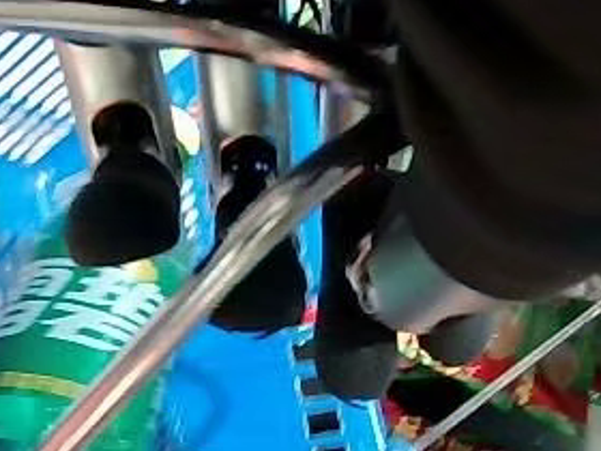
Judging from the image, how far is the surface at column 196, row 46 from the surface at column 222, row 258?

3.2 cm

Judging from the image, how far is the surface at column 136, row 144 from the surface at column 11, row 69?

26.0 cm

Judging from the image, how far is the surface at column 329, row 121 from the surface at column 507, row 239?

5.2 cm

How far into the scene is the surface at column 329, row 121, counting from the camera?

11.9 cm

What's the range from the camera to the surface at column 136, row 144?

12.6 cm

